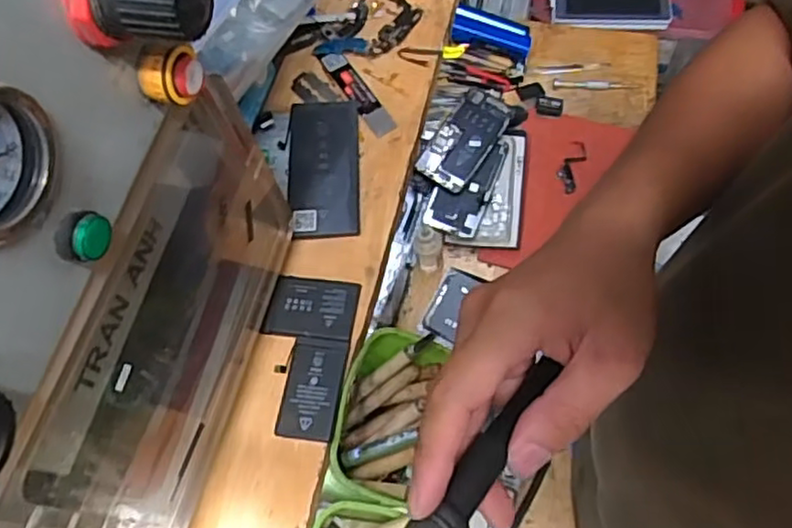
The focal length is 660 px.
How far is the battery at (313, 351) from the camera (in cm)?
40.7
